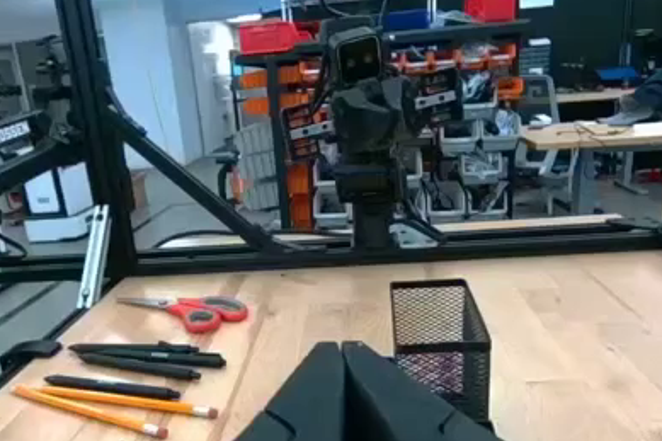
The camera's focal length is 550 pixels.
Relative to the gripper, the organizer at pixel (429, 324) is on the right.
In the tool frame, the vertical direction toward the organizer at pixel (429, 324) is down.
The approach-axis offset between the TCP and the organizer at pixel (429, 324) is 0.25 m.
